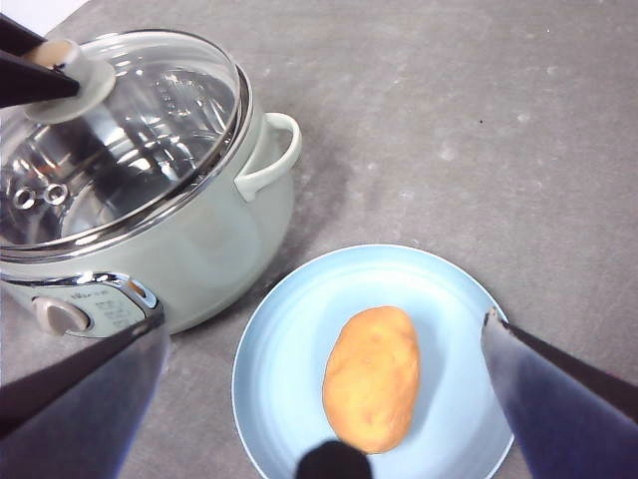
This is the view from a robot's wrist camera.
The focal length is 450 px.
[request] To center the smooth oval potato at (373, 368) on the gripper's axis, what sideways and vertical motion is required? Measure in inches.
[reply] Shift 1.1 in to the right and 4.0 in down.
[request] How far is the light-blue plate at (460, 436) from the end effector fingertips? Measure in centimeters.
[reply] I'd put it at 21.2 cm.
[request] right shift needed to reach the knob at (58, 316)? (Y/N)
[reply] N
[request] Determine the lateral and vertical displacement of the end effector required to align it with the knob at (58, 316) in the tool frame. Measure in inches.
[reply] The sideways and vertical offset from the gripper's axis to the knob at (58, 316) is 7.2 in to the left and 3.5 in down.
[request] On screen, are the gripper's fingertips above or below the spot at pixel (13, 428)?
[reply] The gripper's fingertips appear above the spot at pixel (13, 428) in the photo.
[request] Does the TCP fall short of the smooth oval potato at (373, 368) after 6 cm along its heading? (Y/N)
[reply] Y
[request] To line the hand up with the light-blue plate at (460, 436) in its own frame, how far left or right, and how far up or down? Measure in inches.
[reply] To center the light-blue plate at (460, 436) on the tool axis, the gripper moves 3.4 in to the right and 6.1 in down.
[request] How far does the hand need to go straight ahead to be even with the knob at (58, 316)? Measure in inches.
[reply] It's 6.1 in.
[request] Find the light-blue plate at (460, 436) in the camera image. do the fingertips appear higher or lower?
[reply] The fingertips are higher in the camera image.
